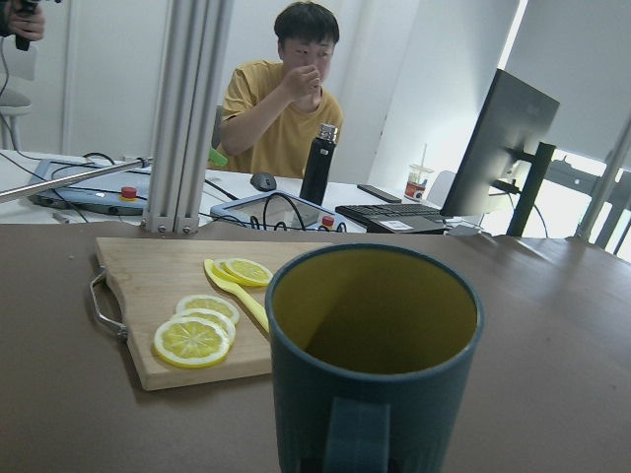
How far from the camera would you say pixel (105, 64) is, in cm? 224.6 centimeters
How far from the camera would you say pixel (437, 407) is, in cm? 14.7 centimeters
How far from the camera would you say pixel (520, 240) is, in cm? 111.5 centimeters
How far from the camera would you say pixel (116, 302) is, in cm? 43.1 centimeters
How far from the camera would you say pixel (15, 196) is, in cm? 76.9 centimeters
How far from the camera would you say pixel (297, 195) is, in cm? 133.4 centimeters
